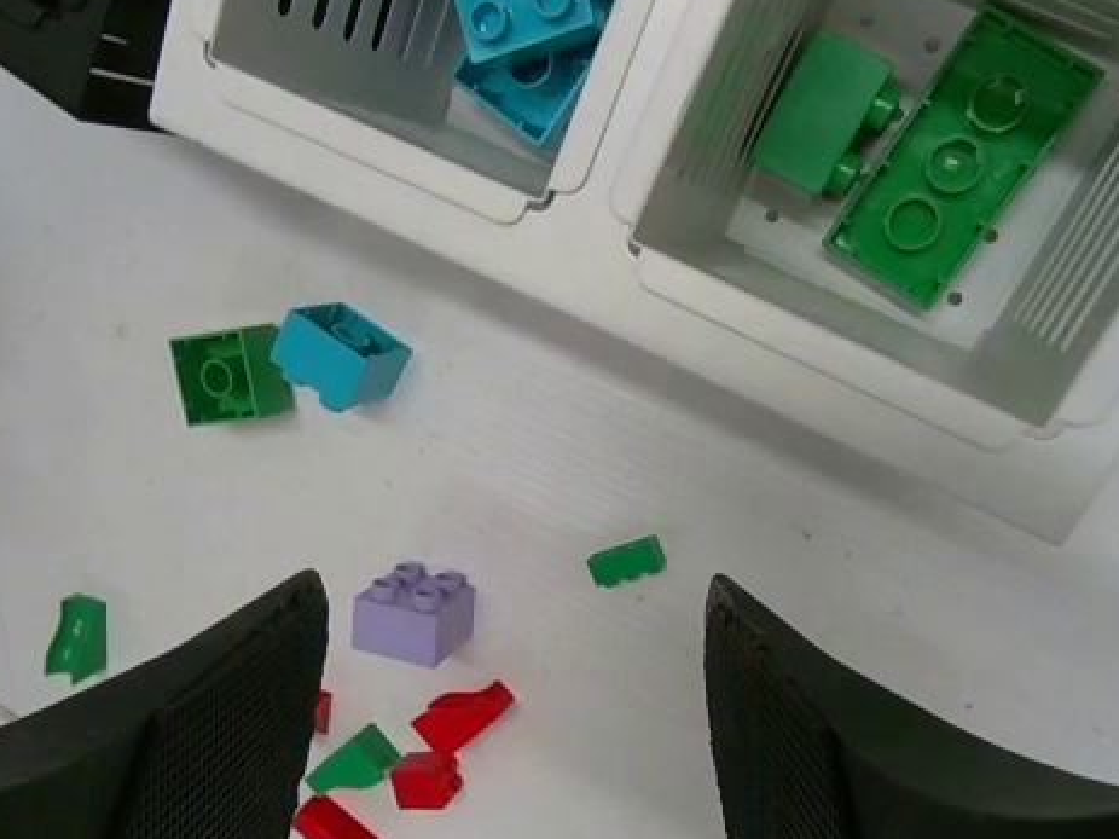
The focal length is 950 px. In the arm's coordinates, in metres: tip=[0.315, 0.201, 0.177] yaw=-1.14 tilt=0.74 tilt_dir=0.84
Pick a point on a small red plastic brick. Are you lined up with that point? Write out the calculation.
Small red plastic brick: pixel (457, 716)
Going straight down, the gripper lands at: (706, 437)
Error right in the picture ≈ -0.082 m
Error up in the picture ≈ -0.105 m
Picture right, in the arm's axes = (cos(yaw), sin(yaw)) = (cos(-1.14), sin(-1.14)) = (0.418, -0.909)
Picture up, in the arm's axes = (-sin(yaw), cos(yaw)) = (0.909, 0.418)
Move = error right × picture right + error up × picture up = -0.082 × (0.418, -0.909) + (-0.105) × (0.909, 0.418) = (-0.130, 0.031) m
Goal = tip + move = (0.315, 0.201) + (-0.130, 0.031) = (0.185, 0.232) m
Distance to move = √((-0.130)² + 0.031²) = 0.134 m
Lined up (within 0.02 m)? 0.134 ≥ 0.02, so no
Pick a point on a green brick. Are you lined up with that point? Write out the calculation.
Green brick: pixel (225, 373)
Going straight down, the gripper lands at: (706, 437)
Error right in the picture ≈ -0.170 m
Error up in the picture ≈ 0.014 m
Picture right, in the arm's axes = (cos(yaw), sin(yaw)) = (cos(-1.14), sin(-1.14)) = (0.418, -0.909)
Picture up, in the arm's axes = (-sin(yaw), cos(yaw)) = (0.909, 0.418)
Move = error right × picture right + error up × picture up = -0.170 × (0.418, -0.909) + 0.014 × (0.909, 0.418) = (-0.058, 0.160) m
Goal = tip + move = (0.315, 0.201) + (-0.058, 0.160) = (0.257, 0.361) m
Distance to move = √((-0.058)² + 0.160²) = 0.170 m
Lined up (within 0.02 m)? 0.170 ≥ 0.02, so no
